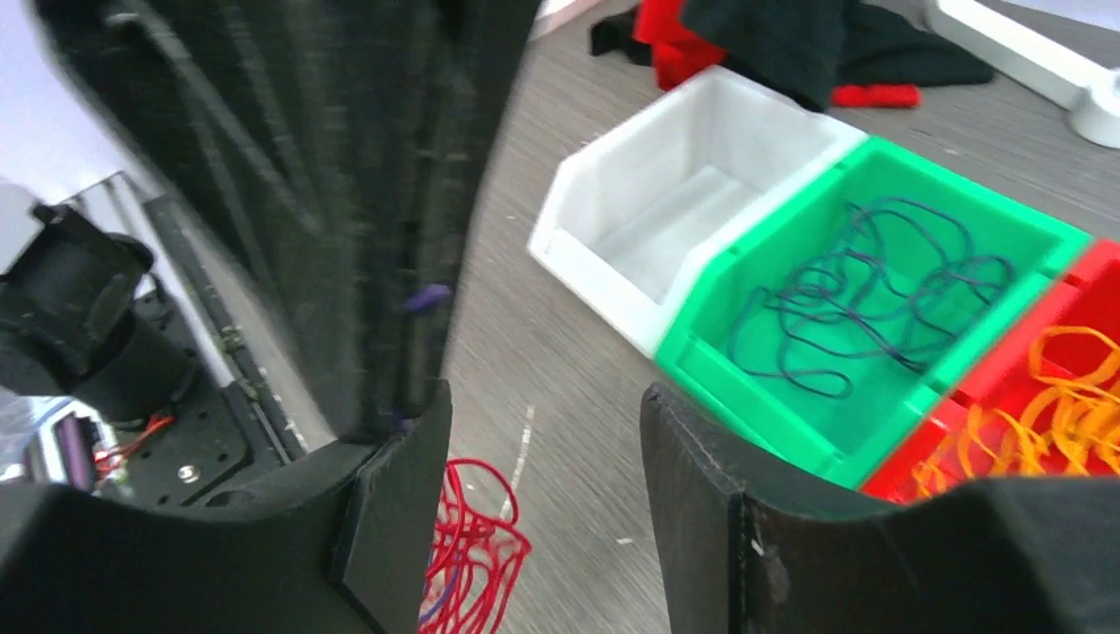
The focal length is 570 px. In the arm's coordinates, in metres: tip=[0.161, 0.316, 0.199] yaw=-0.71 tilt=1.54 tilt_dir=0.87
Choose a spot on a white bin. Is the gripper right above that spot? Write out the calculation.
White bin: at (659, 194)
Spot straight below the gripper: (606, 579)
Offset right in the picture ≈ 0.058 m
Offset up in the picture ≈ 0.269 m
Picture right, in the arm's axes = (cos(yaw), sin(yaw)) = (cos(-0.71), sin(-0.71)) = (0.758, -0.652)
Picture up, in the arm's axes = (-sin(yaw), cos(yaw)) = (0.652, 0.758)
Move = offset right × picture right + offset up × picture up = 0.058 × (0.758, -0.652) + 0.269 × (0.652, 0.758) = (0.219, 0.166) m
Goal = tip + move = (0.161, 0.316) + (0.219, 0.166) = (0.380, 0.482) m
Distance to move = √(0.219² + 0.166²) = 0.275 m
Lined up (within 0.02 m)? 0.275 ≥ 0.02, so no
